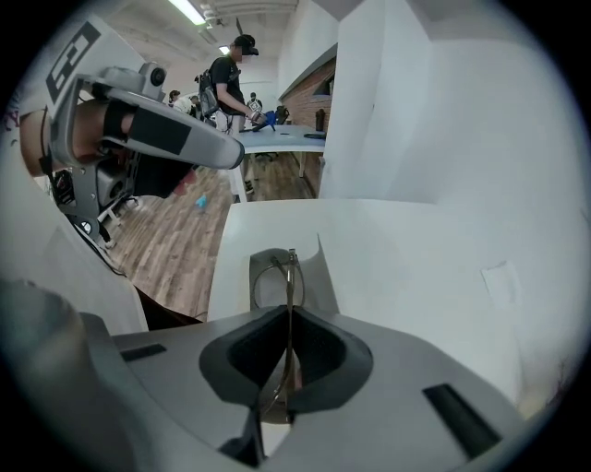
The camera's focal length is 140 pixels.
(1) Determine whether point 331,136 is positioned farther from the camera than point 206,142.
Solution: yes
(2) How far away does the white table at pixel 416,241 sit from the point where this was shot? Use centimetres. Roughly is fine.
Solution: 22
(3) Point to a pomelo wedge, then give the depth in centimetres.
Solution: not found
